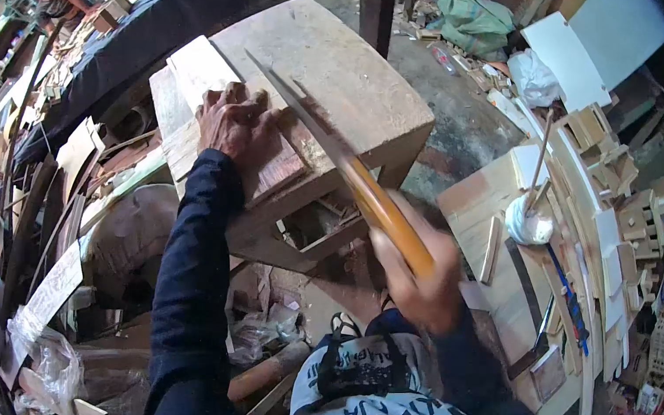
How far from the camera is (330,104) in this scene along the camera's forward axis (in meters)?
0.39

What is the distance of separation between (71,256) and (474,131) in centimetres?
190.6

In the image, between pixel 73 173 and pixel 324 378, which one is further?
pixel 73 173

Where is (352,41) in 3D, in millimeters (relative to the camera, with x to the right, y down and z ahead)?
(42, -304, 425)

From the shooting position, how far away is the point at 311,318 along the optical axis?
1204mm

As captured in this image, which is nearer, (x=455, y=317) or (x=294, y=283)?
(x=455, y=317)

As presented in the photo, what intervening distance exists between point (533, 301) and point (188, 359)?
0.56 metres

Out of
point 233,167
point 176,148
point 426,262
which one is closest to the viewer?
point 426,262

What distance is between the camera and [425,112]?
1.230ft

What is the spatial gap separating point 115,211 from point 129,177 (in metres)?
0.22

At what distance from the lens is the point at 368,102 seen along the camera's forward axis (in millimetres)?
385

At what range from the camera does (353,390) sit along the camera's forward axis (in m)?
0.36

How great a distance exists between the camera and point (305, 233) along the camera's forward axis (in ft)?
4.38

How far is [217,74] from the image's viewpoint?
0.40 meters

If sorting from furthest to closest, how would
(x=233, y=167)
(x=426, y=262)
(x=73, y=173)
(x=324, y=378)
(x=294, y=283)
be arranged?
(x=294, y=283)
(x=73, y=173)
(x=324, y=378)
(x=233, y=167)
(x=426, y=262)

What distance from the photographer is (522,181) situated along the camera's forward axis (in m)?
0.41

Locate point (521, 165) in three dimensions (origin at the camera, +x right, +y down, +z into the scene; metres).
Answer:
(0.356, -0.089, 0.413)

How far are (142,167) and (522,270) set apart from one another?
1532 millimetres

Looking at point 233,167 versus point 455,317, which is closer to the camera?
point 455,317

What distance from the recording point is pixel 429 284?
8.49 inches

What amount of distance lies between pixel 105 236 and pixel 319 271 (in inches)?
42.08

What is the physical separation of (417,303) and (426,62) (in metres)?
1.84

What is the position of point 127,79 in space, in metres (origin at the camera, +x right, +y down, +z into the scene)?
(-1.232, -0.852, 1.177)
